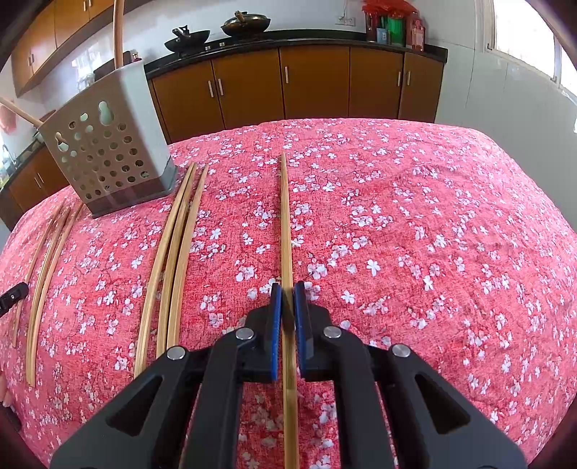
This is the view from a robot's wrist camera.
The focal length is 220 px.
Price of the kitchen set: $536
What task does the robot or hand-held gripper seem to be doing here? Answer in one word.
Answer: Tidying
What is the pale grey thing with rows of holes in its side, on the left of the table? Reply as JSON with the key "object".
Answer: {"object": "utensil holder"}
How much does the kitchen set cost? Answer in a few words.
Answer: It costs $536.
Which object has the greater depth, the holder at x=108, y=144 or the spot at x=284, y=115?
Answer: spot at x=284, y=115
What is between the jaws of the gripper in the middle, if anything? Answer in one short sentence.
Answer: A thin wooden stick is between the gripper's jaws.
